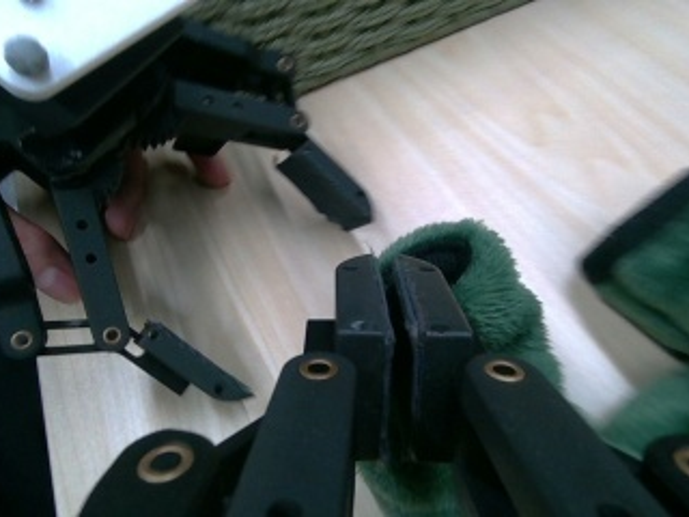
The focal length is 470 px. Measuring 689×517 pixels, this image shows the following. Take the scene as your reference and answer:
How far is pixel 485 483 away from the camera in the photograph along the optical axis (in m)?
0.07

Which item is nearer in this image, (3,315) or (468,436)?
(468,436)

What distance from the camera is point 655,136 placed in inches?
8.32

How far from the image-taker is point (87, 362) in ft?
0.61

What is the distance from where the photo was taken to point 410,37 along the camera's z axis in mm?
254

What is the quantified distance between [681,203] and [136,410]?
19.8 cm

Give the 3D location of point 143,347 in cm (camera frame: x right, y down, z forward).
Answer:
(-6.4, 2.8, 14.7)

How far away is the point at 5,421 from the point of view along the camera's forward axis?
0.24 meters

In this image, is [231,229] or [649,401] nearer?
[649,401]

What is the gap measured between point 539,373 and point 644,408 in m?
0.09

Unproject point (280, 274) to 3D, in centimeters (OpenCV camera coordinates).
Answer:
(-2.7, 0.7, 19.8)

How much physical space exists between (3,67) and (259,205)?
12.6 centimetres

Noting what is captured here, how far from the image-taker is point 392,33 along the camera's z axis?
248mm

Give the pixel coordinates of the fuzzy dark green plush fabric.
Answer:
[483, 291]

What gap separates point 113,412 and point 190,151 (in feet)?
0.36

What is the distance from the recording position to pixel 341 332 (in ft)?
0.24

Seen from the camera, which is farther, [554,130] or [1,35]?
[554,130]

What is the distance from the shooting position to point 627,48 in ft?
0.80
